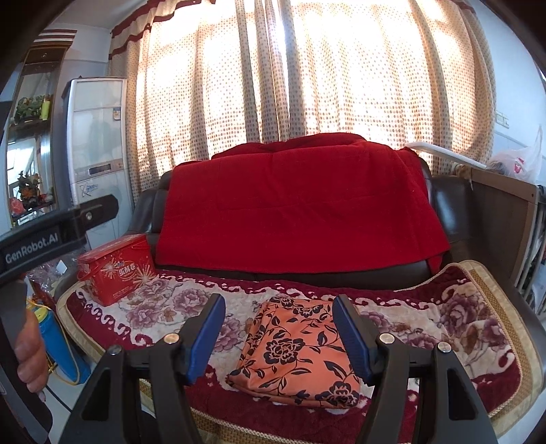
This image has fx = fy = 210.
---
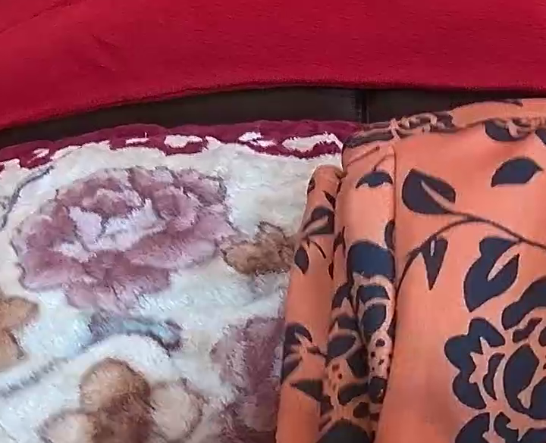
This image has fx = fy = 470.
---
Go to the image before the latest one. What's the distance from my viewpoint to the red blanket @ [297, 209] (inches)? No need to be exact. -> Maybe 31 inches.
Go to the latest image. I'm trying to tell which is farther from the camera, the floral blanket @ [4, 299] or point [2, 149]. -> Farther: point [2, 149]
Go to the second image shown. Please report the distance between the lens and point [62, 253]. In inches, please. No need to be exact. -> About 10 inches.
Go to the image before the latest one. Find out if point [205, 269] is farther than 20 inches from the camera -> Yes
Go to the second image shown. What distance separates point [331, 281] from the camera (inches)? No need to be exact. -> The camera is 7 inches from point [331, 281].
